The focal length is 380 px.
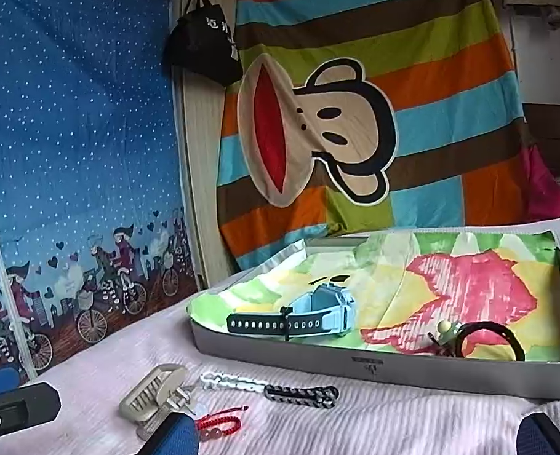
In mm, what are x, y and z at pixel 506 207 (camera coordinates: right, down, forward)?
(786, -103, 1172)

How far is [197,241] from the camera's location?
1483mm

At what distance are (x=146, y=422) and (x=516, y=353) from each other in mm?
276

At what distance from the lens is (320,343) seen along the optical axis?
321mm

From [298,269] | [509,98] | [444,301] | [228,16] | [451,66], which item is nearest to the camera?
[444,301]

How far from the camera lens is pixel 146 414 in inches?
8.98

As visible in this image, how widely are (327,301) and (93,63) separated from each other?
1068 mm

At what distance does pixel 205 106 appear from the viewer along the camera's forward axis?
150.9cm

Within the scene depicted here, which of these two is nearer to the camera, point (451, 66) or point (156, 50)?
point (156, 50)

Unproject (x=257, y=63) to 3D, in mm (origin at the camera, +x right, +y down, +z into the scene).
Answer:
(-127, -740, 1585)

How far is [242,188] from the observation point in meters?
1.542

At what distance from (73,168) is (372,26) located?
1.356 meters

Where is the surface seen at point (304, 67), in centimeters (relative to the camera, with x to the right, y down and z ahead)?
(8.2, -73.4, 161.5)

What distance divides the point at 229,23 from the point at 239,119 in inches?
19.64

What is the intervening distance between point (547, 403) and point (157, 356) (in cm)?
32.9

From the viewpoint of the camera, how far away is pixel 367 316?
1.156ft

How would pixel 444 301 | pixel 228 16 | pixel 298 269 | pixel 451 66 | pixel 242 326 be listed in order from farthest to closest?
pixel 228 16 > pixel 451 66 > pixel 298 269 > pixel 444 301 > pixel 242 326

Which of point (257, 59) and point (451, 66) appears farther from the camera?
point (257, 59)

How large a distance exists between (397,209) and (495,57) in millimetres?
788

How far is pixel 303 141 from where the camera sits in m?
1.491

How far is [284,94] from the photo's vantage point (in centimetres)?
155.0

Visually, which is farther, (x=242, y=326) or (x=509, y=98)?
(x=509, y=98)

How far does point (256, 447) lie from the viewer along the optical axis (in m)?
0.212
